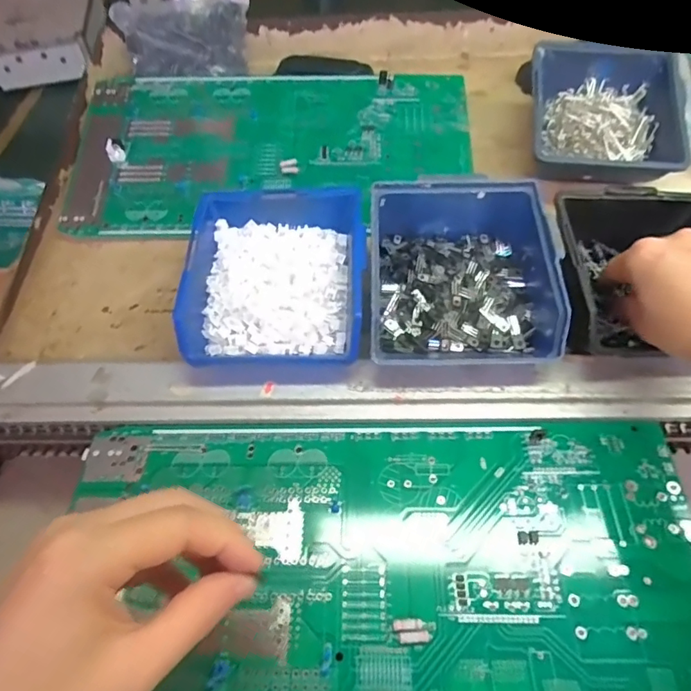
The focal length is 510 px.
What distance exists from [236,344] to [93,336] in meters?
0.130

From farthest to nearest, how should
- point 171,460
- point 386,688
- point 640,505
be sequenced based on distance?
point 171,460
point 640,505
point 386,688

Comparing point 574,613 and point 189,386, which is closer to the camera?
point 574,613

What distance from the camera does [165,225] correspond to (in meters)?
0.433

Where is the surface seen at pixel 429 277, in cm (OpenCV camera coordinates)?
(6.3, -5.1, 37.9)

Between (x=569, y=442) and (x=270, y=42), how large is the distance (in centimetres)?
50.1

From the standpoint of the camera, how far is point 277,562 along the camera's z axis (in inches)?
11.19

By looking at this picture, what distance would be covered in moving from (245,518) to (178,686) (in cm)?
8.6

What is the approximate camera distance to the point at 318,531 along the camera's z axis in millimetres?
292

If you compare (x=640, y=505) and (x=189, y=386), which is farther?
(x=189, y=386)

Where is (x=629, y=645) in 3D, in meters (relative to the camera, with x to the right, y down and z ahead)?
(0.141, 0.149, 0.251)

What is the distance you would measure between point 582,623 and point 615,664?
0.021 meters

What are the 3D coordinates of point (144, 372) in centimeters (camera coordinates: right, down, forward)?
(-13.9, 1.9, 34.9)

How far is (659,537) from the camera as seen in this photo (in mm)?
279

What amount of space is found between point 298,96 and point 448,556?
1.360 ft

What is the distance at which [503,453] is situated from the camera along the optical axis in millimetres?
314

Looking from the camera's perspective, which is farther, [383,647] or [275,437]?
[275,437]

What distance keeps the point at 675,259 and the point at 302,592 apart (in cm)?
27.2

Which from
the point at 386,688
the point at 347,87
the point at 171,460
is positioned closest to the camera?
the point at 386,688

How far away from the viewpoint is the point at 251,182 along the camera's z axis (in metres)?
0.446

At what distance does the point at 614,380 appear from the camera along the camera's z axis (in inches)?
12.94

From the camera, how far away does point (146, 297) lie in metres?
0.406

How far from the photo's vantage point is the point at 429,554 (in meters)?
0.282
